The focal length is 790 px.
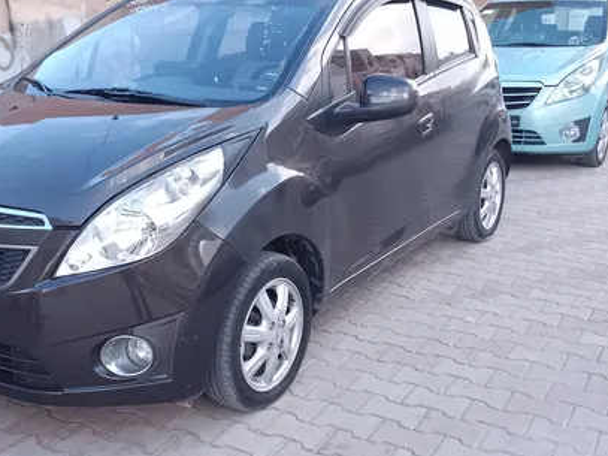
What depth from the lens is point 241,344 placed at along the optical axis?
10.3 feet

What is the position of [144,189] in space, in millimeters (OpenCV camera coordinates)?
(-583, -142, 2830)

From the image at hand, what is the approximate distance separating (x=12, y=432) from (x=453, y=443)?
183 cm

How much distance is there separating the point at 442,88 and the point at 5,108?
2.51 metres

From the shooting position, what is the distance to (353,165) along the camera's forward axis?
3.78 meters

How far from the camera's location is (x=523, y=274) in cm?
530

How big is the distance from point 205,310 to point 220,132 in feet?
2.32

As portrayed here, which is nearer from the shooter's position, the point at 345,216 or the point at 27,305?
the point at 27,305

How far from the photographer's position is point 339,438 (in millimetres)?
3269

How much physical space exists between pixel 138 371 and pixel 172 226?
0.56 meters

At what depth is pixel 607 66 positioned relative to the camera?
27.6ft

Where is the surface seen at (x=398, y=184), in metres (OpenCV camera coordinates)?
(0.50, -0.23, 4.24)

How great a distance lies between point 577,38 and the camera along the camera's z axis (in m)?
8.72

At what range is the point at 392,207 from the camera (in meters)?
4.23

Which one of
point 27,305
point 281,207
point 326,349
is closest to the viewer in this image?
point 27,305

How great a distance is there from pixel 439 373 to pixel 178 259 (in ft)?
5.39

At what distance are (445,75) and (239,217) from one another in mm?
2273

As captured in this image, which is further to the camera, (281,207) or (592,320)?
(592,320)

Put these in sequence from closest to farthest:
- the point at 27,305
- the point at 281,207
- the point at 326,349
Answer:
1. the point at 27,305
2. the point at 281,207
3. the point at 326,349

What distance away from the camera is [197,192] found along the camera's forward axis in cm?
293

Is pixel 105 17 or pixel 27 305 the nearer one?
pixel 27 305

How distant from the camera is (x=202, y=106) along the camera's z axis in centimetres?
336

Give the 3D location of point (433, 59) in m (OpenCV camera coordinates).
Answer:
(0.76, -0.99, 4.73)
